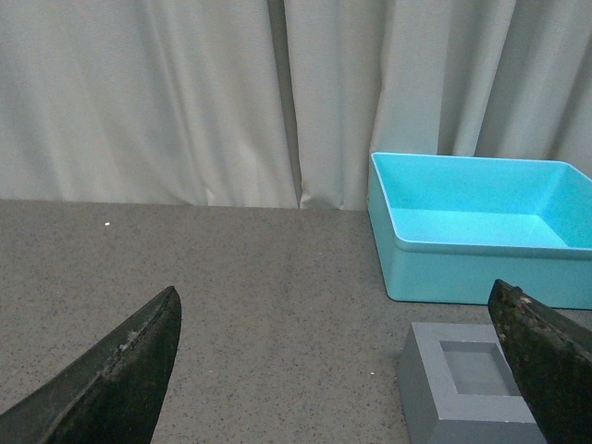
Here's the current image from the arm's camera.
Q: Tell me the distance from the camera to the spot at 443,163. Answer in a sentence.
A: The spot at 443,163 lies at roughly 598 mm from the camera.
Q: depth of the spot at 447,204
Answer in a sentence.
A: The spot at 447,204 appears at a camera distance of 638 mm.
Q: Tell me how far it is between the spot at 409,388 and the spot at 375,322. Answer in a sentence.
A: The actual distance between the spot at 409,388 and the spot at 375,322 is close to 110 mm.
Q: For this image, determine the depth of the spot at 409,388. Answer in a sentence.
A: From the lens, the spot at 409,388 is about 332 mm away.
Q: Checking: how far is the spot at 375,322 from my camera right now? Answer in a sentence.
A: The image puts the spot at 375,322 at a depth of 437 mm.
